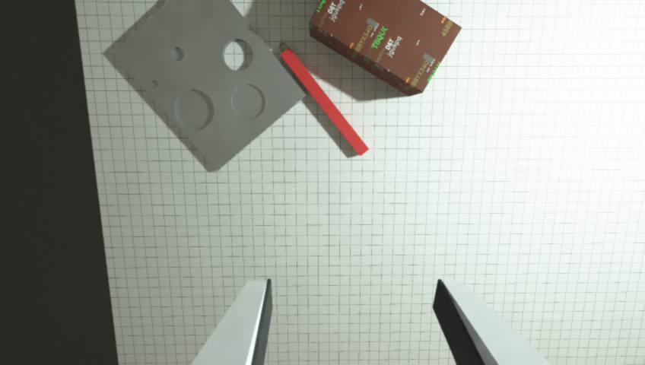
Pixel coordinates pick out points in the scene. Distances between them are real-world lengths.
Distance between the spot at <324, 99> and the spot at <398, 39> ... 103 mm
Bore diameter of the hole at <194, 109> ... 47 mm
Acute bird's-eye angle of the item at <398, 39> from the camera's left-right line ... 30°
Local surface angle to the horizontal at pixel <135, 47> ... 0°
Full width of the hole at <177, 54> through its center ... 15 mm
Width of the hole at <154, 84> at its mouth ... 8 mm
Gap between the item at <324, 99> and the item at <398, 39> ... 27 mm
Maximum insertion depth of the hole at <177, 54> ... 5 mm
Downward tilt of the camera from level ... 80°
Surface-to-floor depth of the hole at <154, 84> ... 3 mm
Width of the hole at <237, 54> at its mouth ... 35 mm
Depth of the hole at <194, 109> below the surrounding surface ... 5 mm
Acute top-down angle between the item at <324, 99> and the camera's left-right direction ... 51°
